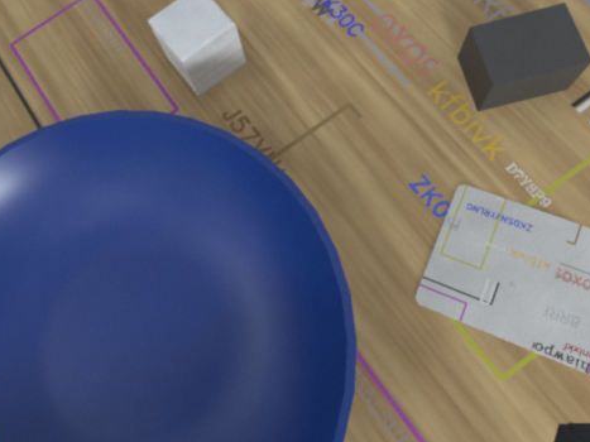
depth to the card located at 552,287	7.1 in
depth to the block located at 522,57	7.4 in
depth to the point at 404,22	8.7 in
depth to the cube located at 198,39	7.6 in
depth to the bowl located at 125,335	7.2 in
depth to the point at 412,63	8.4 in
